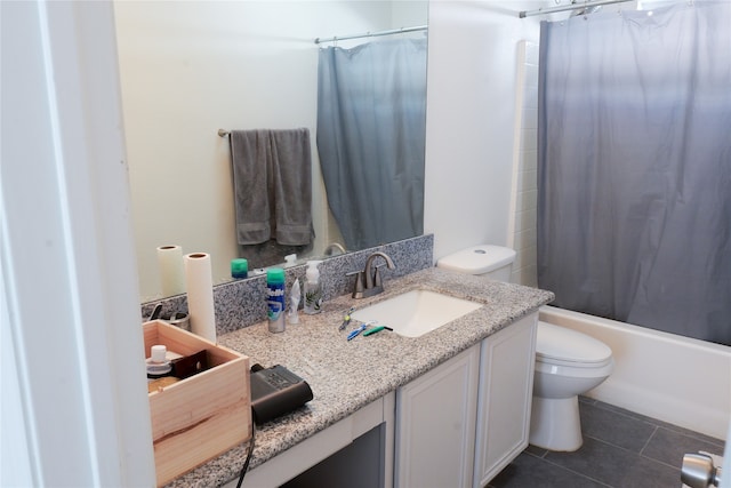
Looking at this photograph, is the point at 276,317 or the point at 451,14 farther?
the point at 451,14

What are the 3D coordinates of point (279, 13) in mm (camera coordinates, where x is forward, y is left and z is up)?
(1608, 260, 695)

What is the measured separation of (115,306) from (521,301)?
5.18 ft

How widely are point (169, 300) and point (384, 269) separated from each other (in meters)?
0.88

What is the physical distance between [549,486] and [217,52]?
1923 millimetres

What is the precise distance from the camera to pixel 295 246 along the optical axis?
1.74m

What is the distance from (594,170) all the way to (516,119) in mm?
457

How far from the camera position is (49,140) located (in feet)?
1.34

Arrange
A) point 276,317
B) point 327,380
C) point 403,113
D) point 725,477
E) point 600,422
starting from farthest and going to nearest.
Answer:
point 600,422, point 403,113, point 276,317, point 327,380, point 725,477

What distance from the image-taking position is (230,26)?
4.87 ft

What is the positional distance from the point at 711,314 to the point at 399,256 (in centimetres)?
149

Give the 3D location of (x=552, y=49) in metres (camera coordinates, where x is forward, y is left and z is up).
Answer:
(2.64, -0.92, 0.96)

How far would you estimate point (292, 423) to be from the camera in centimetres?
108

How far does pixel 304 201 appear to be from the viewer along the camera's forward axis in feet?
5.79

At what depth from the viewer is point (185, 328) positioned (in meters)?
1.27

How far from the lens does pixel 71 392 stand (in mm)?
446

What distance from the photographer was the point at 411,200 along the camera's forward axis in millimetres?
2178

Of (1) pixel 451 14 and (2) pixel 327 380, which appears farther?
(1) pixel 451 14

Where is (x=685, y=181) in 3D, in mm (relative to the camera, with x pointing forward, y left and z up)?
(2361, -1417, 278)

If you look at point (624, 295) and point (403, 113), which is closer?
point (403, 113)

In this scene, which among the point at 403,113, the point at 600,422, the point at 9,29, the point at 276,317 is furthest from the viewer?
the point at 600,422

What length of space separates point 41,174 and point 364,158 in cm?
163

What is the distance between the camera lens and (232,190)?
5.09 feet
